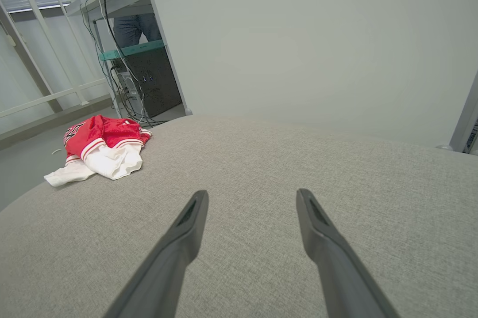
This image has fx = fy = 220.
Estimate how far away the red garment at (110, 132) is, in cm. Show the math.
Real size ~ 13.6 cm
Edge pixels: (64, 144), (139, 125)
Size in pixels = sqrt((139 - 64)**2 + (144 - 125)**2) = 77 px
Distance = focal length * real size / size in pixels = 220 * 13.6 / 77 = 38.9 cm
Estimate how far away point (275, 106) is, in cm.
72.5
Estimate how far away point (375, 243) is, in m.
0.174
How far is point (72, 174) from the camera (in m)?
0.353
